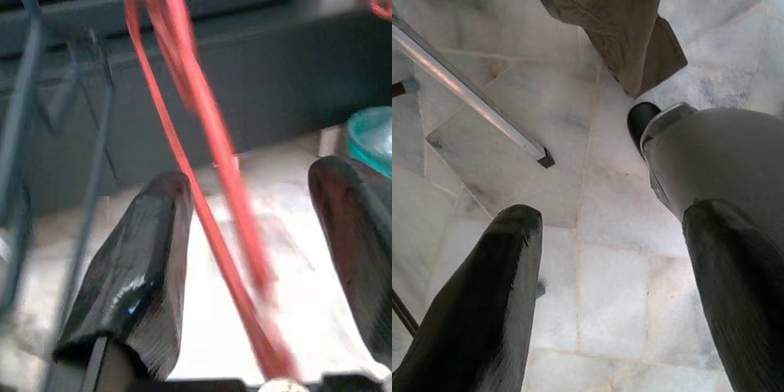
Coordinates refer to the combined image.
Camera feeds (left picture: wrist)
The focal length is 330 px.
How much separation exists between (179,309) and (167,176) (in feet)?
0.116

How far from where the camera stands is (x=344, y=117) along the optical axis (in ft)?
3.024

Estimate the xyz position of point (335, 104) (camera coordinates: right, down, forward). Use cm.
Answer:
(38.5, -25.2, 88.4)

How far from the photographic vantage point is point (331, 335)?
2.482 feet

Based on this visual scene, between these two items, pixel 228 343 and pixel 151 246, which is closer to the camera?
pixel 151 246

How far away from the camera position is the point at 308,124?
2.945ft

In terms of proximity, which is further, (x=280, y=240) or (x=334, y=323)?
(x=280, y=240)

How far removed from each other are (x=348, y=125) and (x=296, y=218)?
32.1cm

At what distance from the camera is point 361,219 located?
0.220ft

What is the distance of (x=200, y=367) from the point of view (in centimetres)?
73.9

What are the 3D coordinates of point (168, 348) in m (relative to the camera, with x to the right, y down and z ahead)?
(-0.006, 0.032, 0.070)

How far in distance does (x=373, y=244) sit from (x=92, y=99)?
0.651 meters

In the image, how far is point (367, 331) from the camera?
0.071m

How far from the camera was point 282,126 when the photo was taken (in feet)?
2.878

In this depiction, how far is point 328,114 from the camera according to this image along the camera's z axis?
0.899 m

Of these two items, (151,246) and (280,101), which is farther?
(280,101)
